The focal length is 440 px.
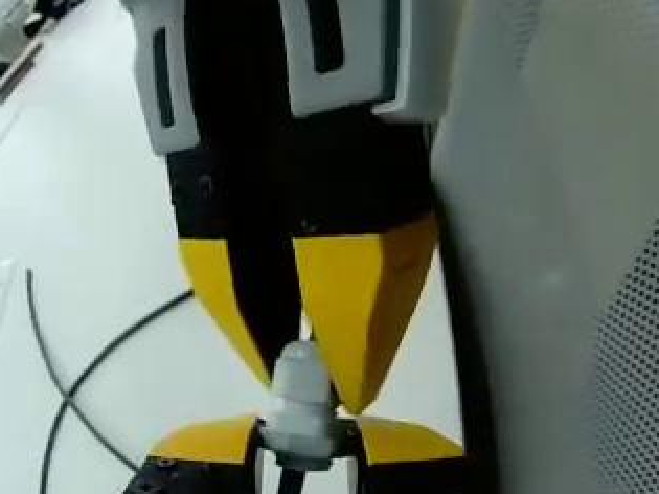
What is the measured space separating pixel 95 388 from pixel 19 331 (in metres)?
0.184

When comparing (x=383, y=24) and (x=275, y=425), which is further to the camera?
(x=275, y=425)

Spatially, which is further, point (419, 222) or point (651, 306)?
point (651, 306)

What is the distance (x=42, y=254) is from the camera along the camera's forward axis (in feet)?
1.611

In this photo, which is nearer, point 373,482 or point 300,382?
point 373,482

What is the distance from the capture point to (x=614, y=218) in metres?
0.170

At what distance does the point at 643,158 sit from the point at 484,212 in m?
0.133

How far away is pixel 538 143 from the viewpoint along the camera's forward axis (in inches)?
8.27

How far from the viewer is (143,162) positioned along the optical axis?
48.5cm

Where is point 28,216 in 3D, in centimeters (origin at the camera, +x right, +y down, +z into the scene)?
(-45.2, -3.9, 55.4)

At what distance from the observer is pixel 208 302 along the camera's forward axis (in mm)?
108

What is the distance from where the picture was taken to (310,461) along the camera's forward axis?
0.099 m

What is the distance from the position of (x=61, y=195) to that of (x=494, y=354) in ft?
1.865

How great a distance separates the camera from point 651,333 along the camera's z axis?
0.150 m

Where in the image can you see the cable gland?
(300, 396)

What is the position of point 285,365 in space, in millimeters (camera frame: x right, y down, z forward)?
(-10, 28, 103)

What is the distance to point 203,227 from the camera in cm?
10.1

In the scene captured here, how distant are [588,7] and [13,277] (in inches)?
26.44
